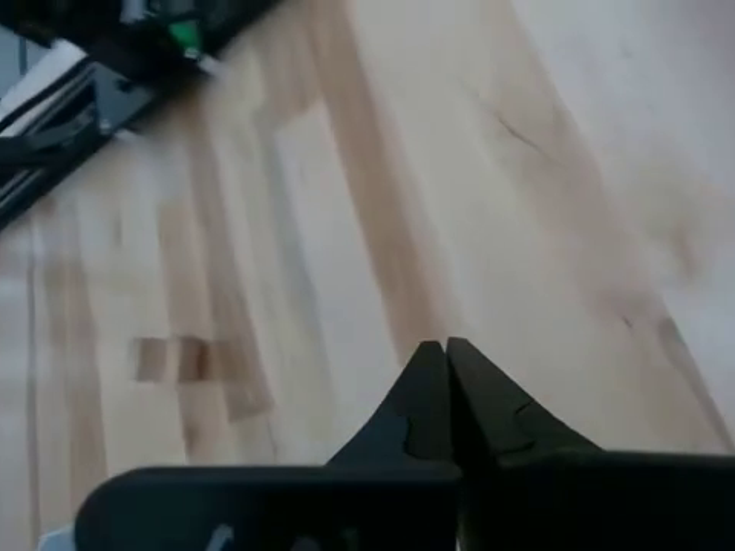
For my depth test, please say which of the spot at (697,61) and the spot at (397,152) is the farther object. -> the spot at (397,152)
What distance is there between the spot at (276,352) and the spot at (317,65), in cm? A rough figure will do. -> 19 cm
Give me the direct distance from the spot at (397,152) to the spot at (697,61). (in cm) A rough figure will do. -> 15 cm
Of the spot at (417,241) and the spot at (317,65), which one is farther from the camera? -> the spot at (317,65)
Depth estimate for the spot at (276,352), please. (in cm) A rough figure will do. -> 31 cm
